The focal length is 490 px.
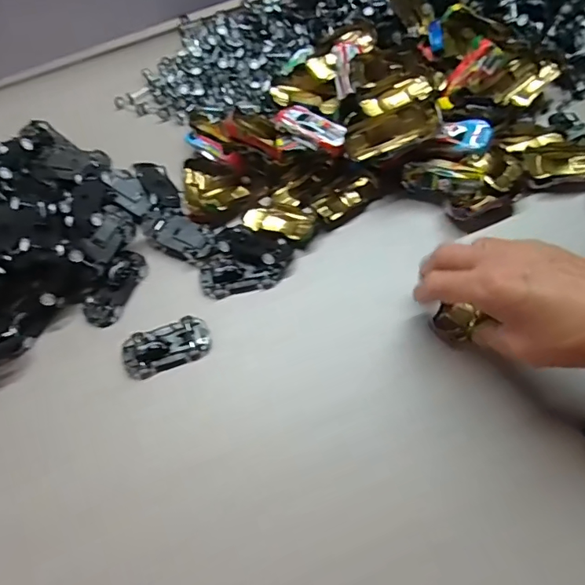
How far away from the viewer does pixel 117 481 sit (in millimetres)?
375

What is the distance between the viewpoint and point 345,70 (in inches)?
16.16

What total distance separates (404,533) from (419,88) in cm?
34.6

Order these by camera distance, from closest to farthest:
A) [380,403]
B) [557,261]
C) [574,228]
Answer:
[557,261]
[380,403]
[574,228]

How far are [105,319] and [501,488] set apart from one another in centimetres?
30.9

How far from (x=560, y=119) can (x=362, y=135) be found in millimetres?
190

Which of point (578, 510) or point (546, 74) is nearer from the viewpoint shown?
point (578, 510)

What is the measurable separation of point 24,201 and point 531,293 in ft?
1.177

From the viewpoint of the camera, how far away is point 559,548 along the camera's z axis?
0.308 m

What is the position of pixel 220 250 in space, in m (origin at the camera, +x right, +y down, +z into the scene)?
(-0.058, -0.034, 0.398)

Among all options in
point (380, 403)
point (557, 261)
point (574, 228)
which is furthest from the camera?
point (574, 228)

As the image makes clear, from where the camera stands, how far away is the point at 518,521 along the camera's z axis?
0.320m

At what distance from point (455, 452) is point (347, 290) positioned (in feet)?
0.454

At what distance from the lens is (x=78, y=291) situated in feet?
1.307

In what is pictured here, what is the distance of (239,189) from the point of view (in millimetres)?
440

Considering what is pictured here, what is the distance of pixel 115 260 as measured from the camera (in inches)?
15.87

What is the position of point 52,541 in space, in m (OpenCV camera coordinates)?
(-0.176, 0.182, 0.366)

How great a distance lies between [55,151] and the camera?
1.406 feet

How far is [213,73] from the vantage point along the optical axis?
1.609 ft

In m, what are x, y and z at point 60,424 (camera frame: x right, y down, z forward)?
(-0.175, 0.099, 0.375)

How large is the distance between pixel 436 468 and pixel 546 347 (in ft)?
0.410

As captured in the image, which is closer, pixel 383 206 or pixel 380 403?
pixel 380 403

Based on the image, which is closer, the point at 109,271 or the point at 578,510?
the point at 578,510
